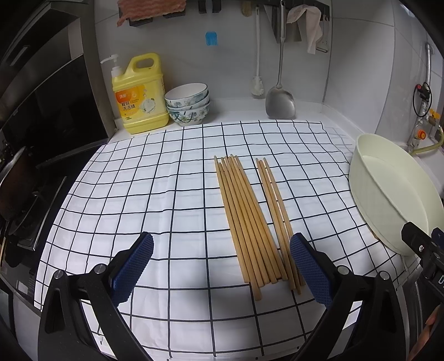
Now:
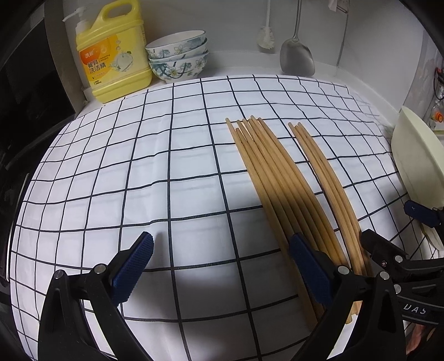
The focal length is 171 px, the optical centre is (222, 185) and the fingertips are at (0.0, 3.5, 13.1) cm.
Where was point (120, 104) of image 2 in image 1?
[146, 139]
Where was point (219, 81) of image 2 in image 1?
[215, 127]
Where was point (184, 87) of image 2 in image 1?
[191, 131]
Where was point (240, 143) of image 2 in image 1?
[219, 172]
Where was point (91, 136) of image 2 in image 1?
[124, 158]
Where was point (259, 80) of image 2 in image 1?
[244, 125]
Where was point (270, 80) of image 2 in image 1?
[252, 125]
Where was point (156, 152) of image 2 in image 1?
[169, 174]
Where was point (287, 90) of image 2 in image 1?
[265, 133]
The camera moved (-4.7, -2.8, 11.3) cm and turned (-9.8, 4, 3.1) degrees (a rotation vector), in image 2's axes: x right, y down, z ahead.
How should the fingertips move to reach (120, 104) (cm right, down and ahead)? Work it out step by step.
Same point in image 1: (146, 139)
Lens distortion: too large to triangulate
Estimated depth ≈ 22.8 cm
Right of the camera ≈ -17.2 cm
Down from the camera ≈ -13.8 cm
From the fingertips = (right, down, depth) - fingertips = (-17.2, -13.8, 22.8) - (0.0, 3.5, 13.1) = (-17.2, -17.3, 9.7) cm
Would closing now pinch that exact spot? no
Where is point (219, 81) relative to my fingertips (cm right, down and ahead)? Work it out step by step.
Same point in image 1: (215, 127)
Lens distortion: large, but it has little effect on this depth
Without the rotation = (215, 127) rotated by (9.8, -4, -3.1) degrees = (198, 92)
Disparity in x = 198 - 219 = -21 px
Pixels from centre = 198 - 222 = -24 px
Depth = (focal length · move right - pixels from centre · move ahead) / disparity = (171 · (-4.7) - (-24) · 11.3) / (-21) = (-803.7 - (-271.2)) / (-21) = -532.5 / (-21) = 25.4 cm
Right of the camera ≈ -0.4 cm
Down from the camera ≈ -17.9 cm
From the fingertips = (right, down, depth) - fingertips = (-0.4, -17.9, 25.4) - (0.0, 3.5, 13.1) = (-0.4, -21.4, 12.3) cm
Would closing now pinch that exact spot? no
